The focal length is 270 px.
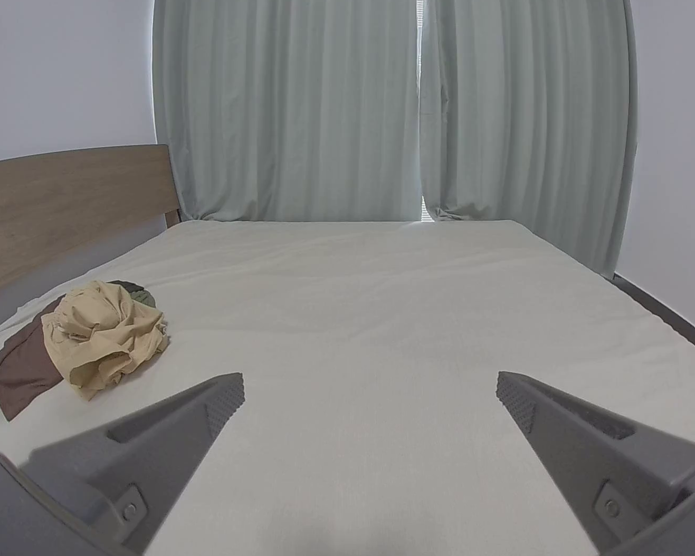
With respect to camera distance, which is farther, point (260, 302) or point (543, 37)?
point (543, 37)

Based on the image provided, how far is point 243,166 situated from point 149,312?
1074 millimetres

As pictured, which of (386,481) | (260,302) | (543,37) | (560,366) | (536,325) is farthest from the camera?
(543,37)

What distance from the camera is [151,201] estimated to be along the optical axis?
127.8 cm

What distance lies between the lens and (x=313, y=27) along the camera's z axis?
1017mm

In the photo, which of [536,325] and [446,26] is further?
[446,26]

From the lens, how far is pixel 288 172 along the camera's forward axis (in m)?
1.383

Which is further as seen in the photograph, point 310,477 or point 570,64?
point 570,64

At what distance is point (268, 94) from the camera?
1217mm

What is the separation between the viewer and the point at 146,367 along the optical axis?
1.581 ft

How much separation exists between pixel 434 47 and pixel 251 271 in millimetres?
1300

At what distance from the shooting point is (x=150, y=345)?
0.503m

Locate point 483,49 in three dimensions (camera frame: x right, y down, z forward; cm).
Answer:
(65.0, -108.8, 94.5)

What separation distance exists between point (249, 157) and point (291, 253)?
0.713 metres

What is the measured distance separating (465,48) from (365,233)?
1.037 metres

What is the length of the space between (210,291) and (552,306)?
36.98 inches

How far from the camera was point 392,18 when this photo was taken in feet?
3.147

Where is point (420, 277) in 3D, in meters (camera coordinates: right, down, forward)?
(0.216, 0.002, 0.800)

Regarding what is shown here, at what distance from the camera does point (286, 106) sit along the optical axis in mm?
1218

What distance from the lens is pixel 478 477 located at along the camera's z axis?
0.286m

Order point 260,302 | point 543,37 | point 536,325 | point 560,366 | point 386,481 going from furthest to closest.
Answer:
point 543,37
point 260,302
point 536,325
point 560,366
point 386,481

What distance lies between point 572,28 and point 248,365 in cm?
202.2

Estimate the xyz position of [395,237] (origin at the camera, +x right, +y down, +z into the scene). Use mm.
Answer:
(208, -176, 1169)
